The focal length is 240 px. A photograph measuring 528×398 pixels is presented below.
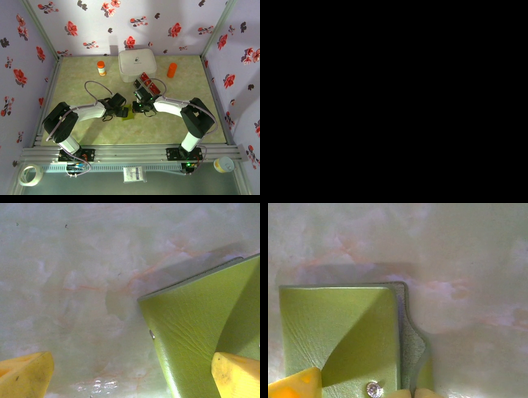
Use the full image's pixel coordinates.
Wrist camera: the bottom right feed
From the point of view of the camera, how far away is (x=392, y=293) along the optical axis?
10.8cm

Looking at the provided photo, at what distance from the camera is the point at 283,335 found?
0.451 ft

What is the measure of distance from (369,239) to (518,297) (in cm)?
8.0

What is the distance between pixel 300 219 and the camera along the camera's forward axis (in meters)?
0.147

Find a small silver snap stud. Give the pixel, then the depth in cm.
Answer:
(373, 389), 11.7 cm

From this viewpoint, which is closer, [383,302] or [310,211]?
[383,302]

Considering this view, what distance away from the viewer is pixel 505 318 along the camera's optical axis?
10.2 centimetres

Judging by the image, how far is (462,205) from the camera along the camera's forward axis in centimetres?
10.7

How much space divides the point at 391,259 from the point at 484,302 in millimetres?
51

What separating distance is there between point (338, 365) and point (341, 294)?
3.7cm

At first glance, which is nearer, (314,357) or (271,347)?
(314,357)

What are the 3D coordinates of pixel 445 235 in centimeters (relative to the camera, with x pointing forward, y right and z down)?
(11.1, 2.3, -3.1)

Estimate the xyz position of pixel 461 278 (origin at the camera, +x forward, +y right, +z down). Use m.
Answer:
(0.109, 0.030, -0.010)

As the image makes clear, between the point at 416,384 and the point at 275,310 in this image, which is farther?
the point at 275,310

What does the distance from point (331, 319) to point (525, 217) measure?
10.0cm

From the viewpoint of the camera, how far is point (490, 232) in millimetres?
103

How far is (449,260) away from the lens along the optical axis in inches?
4.37

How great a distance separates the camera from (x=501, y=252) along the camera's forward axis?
10.1cm
